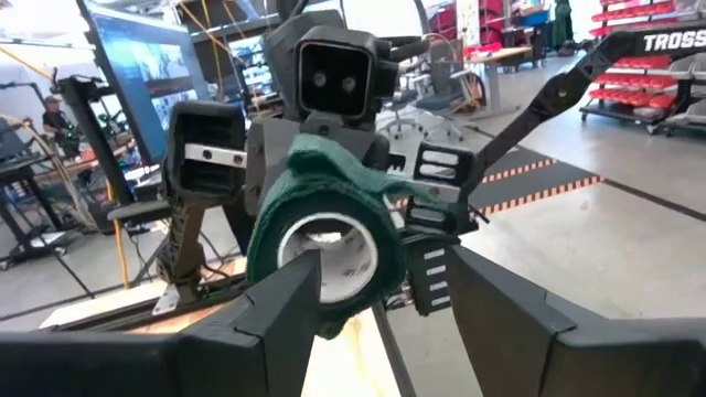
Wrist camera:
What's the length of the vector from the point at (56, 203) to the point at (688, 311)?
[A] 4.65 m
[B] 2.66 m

A

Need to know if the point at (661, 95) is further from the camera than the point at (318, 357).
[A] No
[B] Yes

B

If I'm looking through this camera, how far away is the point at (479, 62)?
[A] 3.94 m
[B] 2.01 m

A

